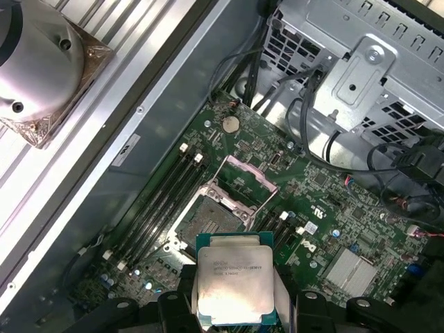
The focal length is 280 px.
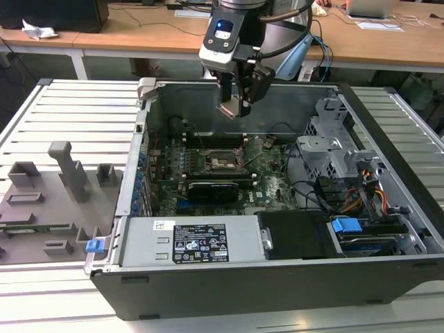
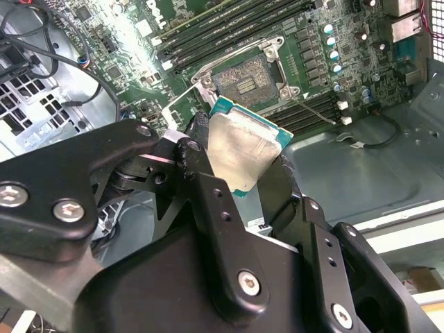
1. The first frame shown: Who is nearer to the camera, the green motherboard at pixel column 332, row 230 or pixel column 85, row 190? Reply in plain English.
Depth-wise, of the green motherboard at pixel column 332, row 230 and pixel column 85, row 190, the nearer is pixel column 85, row 190.
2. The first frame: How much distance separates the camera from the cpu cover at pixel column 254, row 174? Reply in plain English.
Looking through the camera, the cpu cover at pixel column 254, row 174 is about 32.5 cm away.
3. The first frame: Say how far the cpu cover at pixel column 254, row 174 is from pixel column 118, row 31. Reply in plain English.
The 3D distance between the cpu cover at pixel column 254, row 174 and pixel column 118, row 31 comes to 25.9 cm.
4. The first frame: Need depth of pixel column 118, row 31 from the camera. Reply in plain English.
Pixel column 118, row 31 is at a depth of 36.0 cm.
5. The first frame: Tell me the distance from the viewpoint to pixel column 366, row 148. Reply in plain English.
The range from the camera to pixel column 366, row 148 is 33.6 cm.
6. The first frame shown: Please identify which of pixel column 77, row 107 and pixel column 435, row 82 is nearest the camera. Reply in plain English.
Of pixel column 77, row 107 and pixel column 435, row 82, nearest the camera position is pixel column 435, row 82.
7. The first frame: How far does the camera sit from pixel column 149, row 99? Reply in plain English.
From the lens, pixel column 149, row 99 is about 17.9 cm away.
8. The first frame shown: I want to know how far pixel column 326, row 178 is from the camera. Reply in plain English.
The distance from the camera to pixel column 326, row 178 is 32.2 cm.
